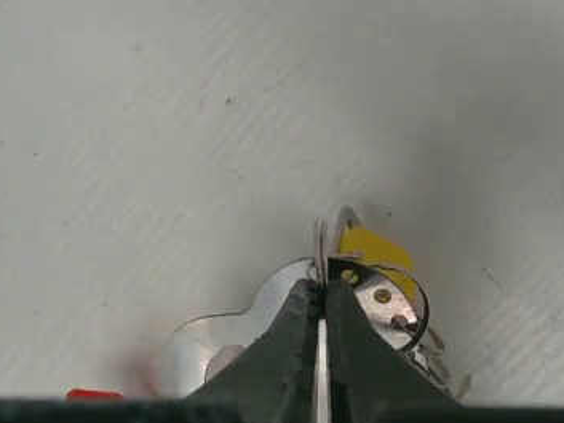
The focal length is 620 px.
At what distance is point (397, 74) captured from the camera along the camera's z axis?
207 mm

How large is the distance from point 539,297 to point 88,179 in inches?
6.49

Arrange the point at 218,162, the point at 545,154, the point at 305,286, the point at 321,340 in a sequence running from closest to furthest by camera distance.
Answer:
the point at 321,340
the point at 305,286
the point at 545,154
the point at 218,162

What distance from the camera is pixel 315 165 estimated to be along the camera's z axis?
0.704 ft

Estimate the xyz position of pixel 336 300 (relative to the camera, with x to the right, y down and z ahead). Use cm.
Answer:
(1.1, 1.8, 12.6)

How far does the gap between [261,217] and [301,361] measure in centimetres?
12.8

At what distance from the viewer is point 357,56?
0.210 metres

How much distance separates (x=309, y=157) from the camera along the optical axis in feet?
0.706

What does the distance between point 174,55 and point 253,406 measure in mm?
172

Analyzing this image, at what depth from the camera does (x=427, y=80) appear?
205 millimetres

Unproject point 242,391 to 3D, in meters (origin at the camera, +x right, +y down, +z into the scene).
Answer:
(-0.005, 0.024, 0.082)

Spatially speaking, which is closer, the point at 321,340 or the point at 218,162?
the point at 321,340

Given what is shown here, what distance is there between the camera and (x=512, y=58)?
0.198 metres

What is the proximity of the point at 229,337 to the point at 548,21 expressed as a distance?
0.150 m

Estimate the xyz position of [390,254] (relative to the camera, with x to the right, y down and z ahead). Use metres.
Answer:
(0.036, 0.014, 0.202)

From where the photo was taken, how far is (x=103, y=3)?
231mm

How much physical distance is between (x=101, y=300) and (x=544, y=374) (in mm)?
159

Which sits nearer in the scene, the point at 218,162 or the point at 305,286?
the point at 305,286

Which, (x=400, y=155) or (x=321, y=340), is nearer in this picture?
(x=321, y=340)

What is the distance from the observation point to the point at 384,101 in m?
0.209

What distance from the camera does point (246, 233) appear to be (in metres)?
0.221

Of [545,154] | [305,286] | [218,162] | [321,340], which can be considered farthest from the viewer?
[218,162]

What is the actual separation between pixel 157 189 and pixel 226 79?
4.7 cm
